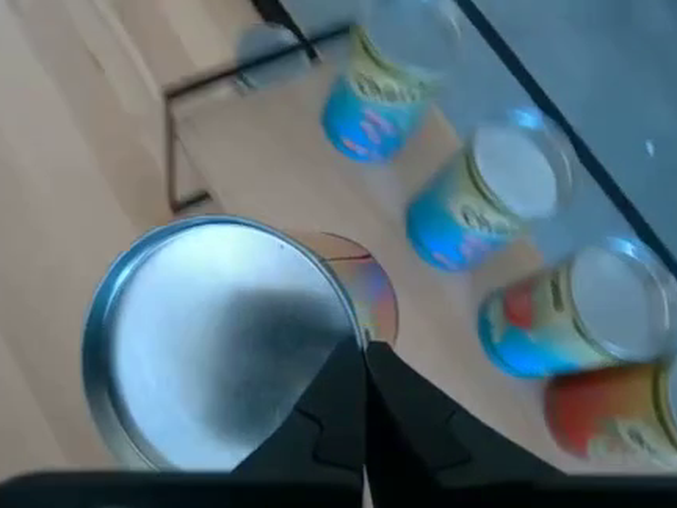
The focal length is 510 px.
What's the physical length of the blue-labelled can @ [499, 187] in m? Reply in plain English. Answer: Tip to tip, the blue-labelled can @ [499, 187] measures about 0.115 m.
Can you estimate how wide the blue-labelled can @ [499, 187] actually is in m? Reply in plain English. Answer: Side to side, the width of the blue-labelled can @ [499, 187] is about 0.061 m.
